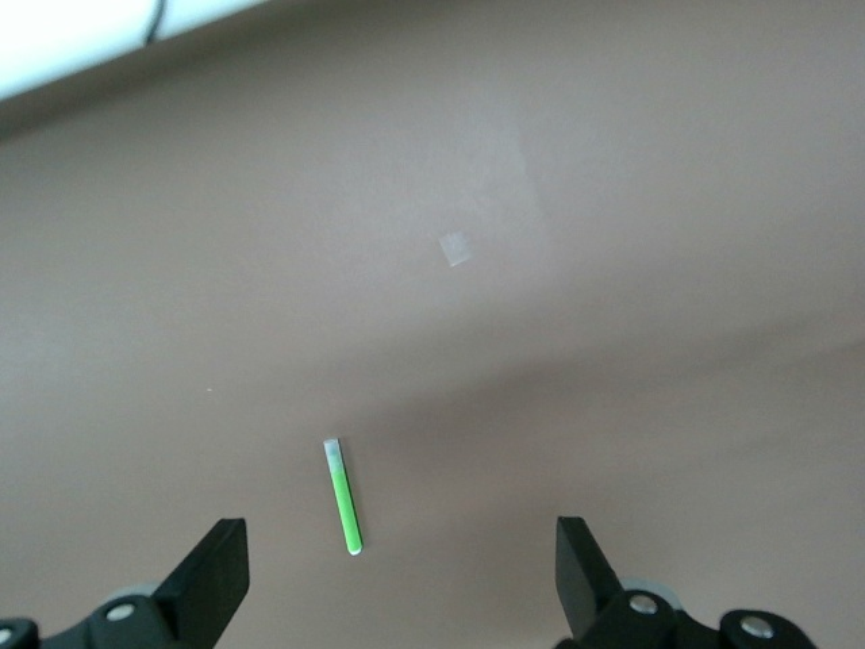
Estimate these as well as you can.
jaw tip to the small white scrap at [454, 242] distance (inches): 16
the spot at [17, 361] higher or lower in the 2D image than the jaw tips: higher
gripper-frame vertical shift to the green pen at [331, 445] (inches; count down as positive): +4
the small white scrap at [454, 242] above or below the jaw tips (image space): above
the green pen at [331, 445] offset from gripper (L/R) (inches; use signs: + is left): +4
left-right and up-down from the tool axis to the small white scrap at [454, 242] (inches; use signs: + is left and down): [-1, -5]
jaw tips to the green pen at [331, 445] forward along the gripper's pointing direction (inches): 15
